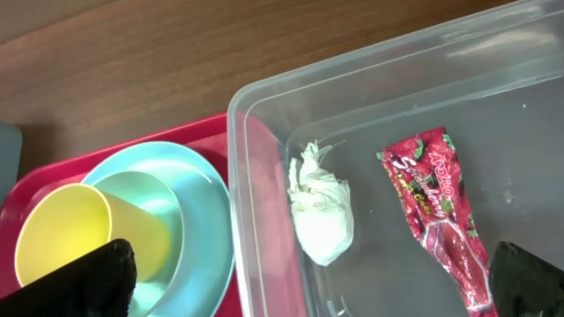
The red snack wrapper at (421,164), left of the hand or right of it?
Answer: Right
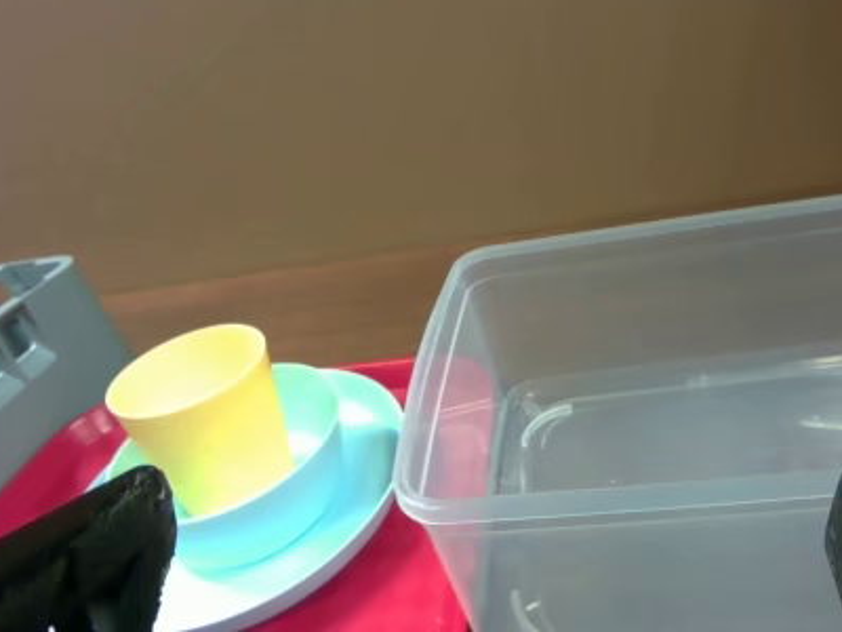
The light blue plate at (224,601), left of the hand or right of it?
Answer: Left
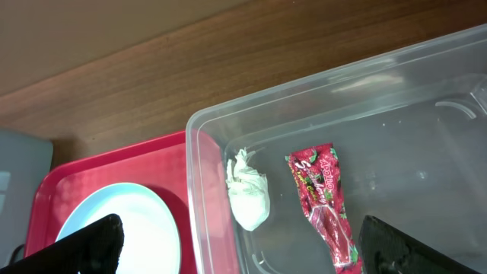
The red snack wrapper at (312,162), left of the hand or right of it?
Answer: Right
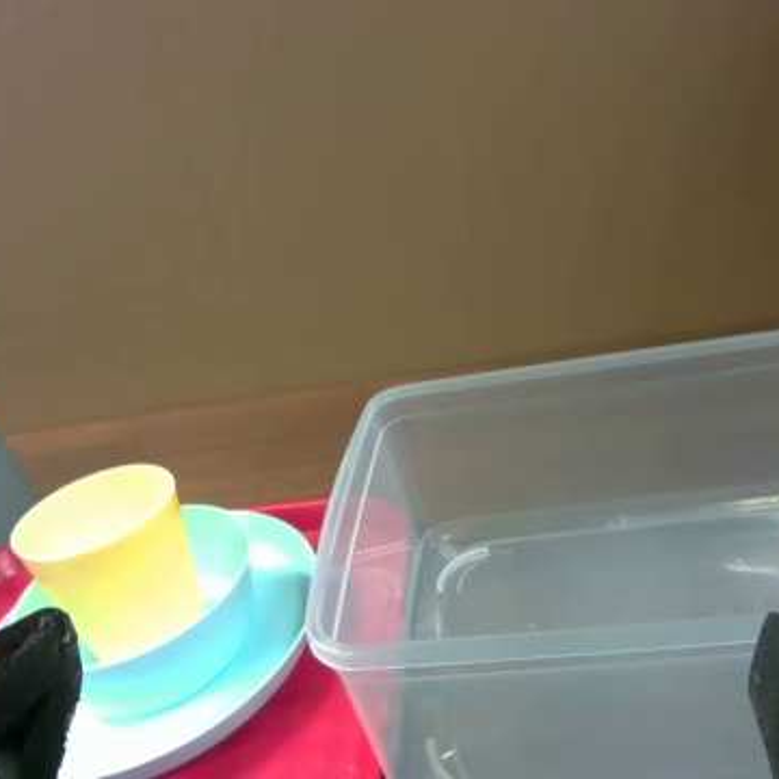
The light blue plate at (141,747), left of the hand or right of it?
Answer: Left
